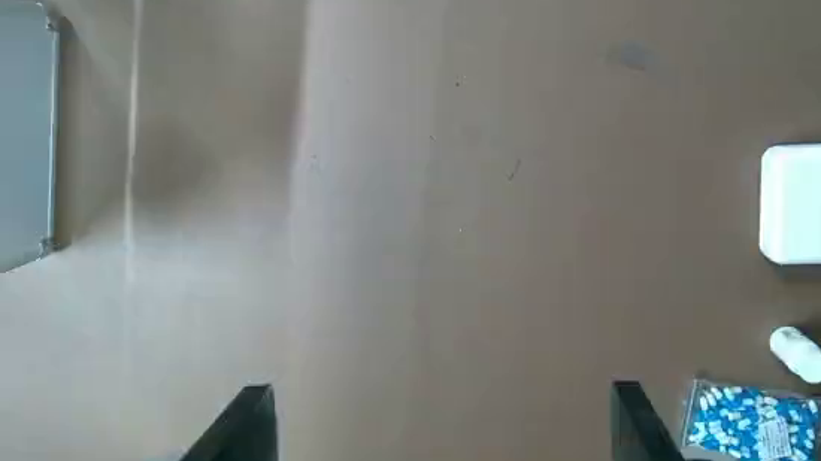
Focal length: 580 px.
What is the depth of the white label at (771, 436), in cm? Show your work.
Physical size ≈ 3.9 cm
Edge pixels: (769, 421), (776, 458)
Size in pixels = sqrt((776 - 769)^2 + (458 - 421)^2) = 38 px
Depth = focal length * physical size / size in pixels = 580 * 3.9 / 38 = 59.5 cm
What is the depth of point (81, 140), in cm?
56.6
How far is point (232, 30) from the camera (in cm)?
54.3
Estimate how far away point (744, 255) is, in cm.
55.8
